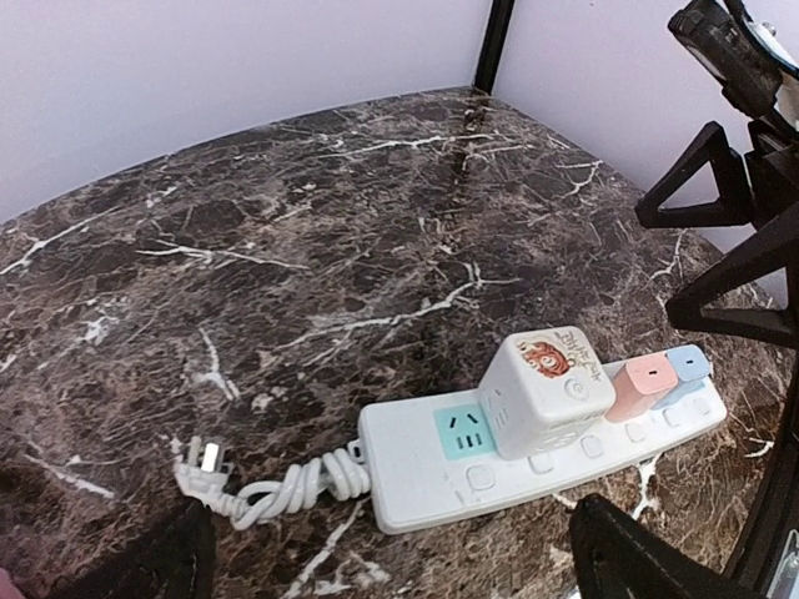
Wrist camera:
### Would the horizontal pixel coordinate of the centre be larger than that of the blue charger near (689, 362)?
no

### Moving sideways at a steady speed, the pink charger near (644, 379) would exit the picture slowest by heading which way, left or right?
left

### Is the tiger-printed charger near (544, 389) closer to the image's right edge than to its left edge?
yes

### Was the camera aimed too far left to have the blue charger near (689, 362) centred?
yes

